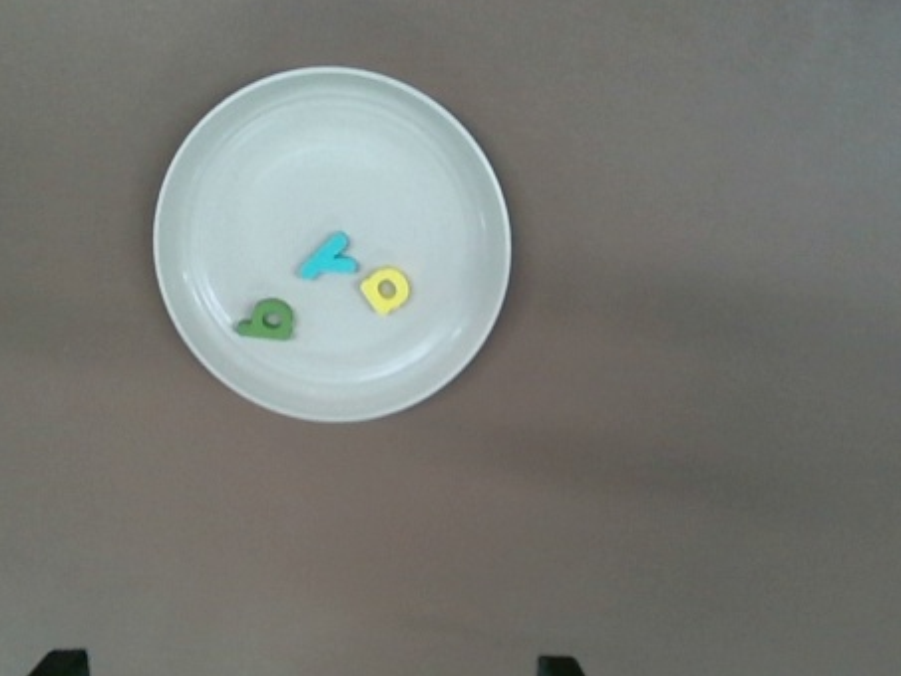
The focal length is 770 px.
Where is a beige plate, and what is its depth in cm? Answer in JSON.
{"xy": [426, 152], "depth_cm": 41.6}
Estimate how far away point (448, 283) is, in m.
0.447
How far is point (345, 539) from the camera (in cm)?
52.7
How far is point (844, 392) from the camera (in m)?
0.471
